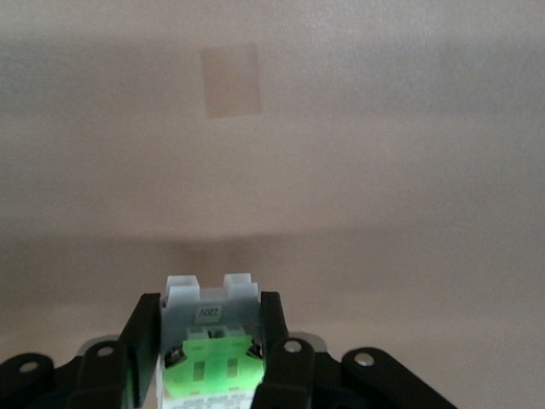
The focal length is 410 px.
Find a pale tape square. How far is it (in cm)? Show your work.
Pixel: (231, 81)
Opposite edges: (228, 47), (235, 115)
Size in the image = sqrt((235 - 228)^2 + (115 - 47)^2) = 68 px
Real size ≈ 2.9 cm
Depth = focal length * real size / size in the image = 410 * 2.9 / 68 = 17.5 cm
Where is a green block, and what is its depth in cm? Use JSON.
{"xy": [210, 360], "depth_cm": 13.8}
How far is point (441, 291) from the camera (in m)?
0.216
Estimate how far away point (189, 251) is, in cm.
19.5
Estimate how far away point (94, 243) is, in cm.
18.9
